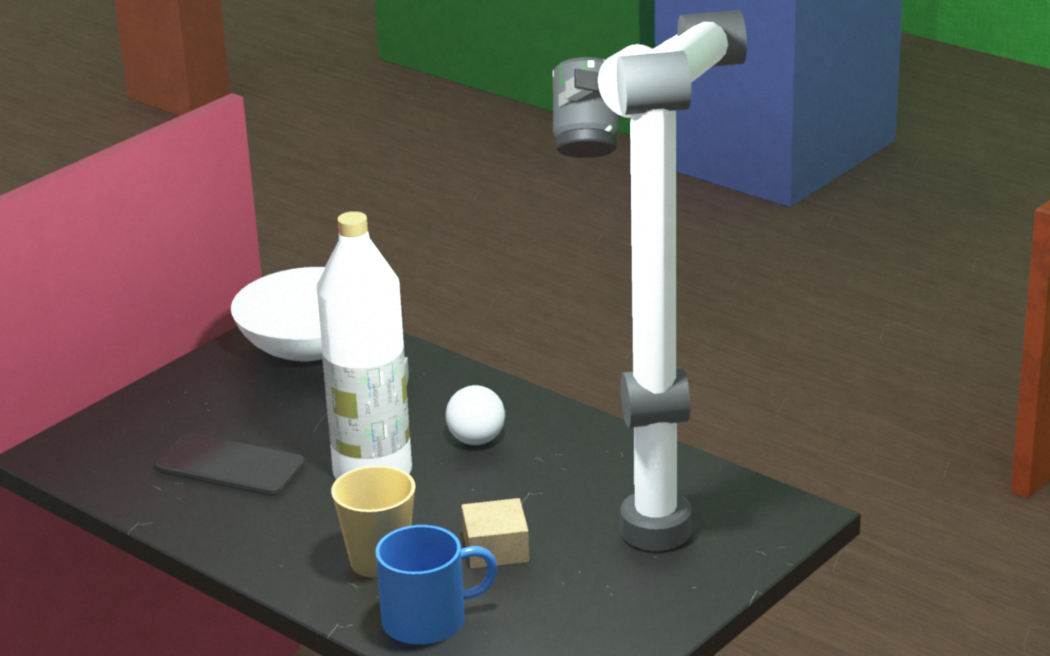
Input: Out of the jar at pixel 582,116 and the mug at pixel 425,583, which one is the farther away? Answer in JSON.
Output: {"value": "jar"}
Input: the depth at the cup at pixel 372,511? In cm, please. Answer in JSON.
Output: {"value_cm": 224}
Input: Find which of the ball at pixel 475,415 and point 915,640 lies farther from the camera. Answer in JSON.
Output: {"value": "point 915,640"}
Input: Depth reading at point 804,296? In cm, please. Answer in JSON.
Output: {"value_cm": 409}
